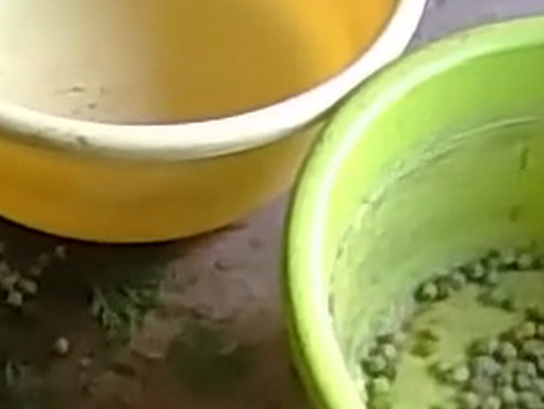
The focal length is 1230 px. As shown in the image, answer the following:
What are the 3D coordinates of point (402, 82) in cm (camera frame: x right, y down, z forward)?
(8.4, -7.9, 82.0)

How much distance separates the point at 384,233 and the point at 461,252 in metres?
0.09

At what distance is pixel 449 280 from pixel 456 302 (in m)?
0.02

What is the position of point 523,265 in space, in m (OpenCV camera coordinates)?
(0.184, 0.045, 0.964)

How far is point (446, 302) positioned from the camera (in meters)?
0.94

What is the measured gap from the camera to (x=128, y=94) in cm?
103.2

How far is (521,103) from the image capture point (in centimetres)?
88.3

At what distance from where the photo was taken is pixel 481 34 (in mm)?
863

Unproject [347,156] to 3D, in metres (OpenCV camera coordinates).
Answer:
(0.047, -0.030, 0.795)

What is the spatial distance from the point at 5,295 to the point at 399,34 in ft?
1.10

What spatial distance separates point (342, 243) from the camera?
2.723ft

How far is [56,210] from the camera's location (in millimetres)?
898

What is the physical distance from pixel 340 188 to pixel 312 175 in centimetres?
3.7

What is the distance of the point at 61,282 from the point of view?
89.9 cm

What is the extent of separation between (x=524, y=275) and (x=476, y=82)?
18.1 cm

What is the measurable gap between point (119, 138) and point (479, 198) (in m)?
0.29

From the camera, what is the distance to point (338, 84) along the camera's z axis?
82.7 cm

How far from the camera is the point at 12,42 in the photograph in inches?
40.51
